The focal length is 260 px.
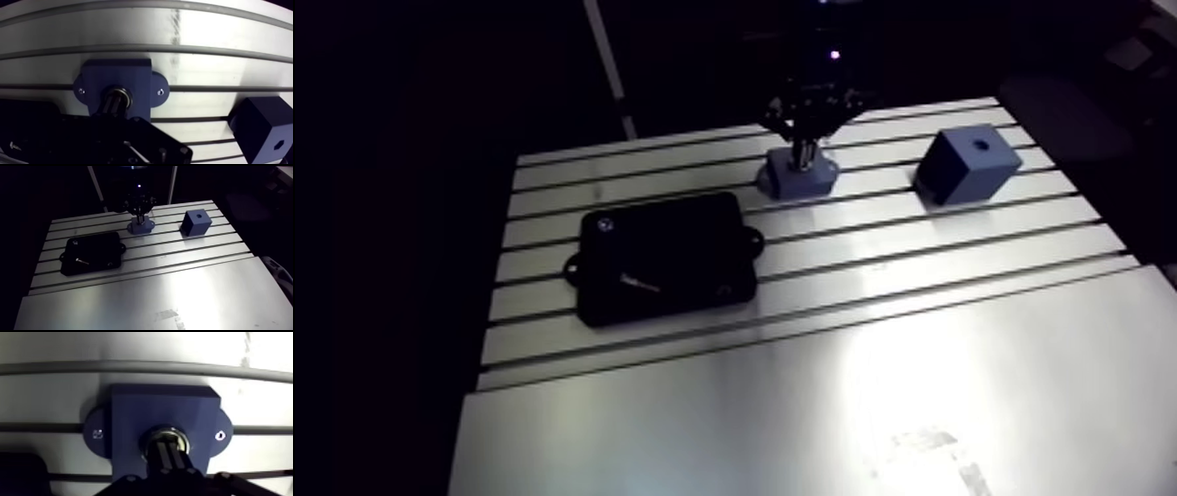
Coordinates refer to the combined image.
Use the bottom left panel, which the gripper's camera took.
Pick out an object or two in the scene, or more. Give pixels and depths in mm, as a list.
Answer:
- silver bearing (168, 435): 176 mm
- dark blue housing (172, 406): 174 mm

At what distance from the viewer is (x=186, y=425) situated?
0.591 feet

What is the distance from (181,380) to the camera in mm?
192

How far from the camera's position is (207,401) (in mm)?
175

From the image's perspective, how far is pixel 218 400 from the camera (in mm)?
176

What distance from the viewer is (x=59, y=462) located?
21.3 cm

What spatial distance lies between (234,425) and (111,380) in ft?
0.355

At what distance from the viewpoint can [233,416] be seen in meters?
0.209

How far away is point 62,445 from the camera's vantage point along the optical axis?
0.681 ft

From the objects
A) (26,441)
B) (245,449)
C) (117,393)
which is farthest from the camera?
(245,449)

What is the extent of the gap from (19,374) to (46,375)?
22 millimetres

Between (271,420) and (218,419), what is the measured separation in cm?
5.7

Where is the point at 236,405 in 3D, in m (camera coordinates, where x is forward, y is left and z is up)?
(0.205, -0.074, 0.007)

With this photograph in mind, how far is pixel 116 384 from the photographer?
0.612 ft

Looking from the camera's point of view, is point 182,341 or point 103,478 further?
point 103,478

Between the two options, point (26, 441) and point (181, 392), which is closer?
point (181, 392)

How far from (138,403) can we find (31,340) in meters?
0.090

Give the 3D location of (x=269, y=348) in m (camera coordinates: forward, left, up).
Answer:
(0.187, -0.099, 0.052)
